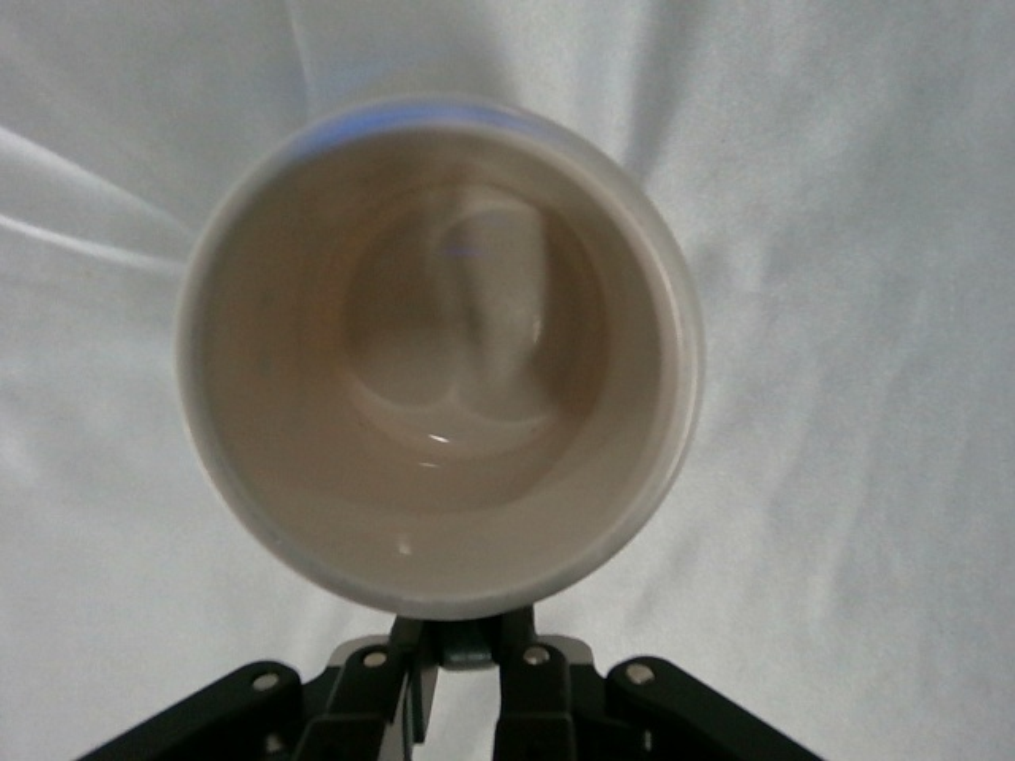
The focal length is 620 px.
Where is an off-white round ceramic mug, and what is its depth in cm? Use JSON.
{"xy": [438, 365], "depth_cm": 18.5}
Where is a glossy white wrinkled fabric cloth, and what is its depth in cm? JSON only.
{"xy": [819, 146], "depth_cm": 20.2}
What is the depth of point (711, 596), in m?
0.230
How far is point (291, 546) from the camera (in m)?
0.118
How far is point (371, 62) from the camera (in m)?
0.187
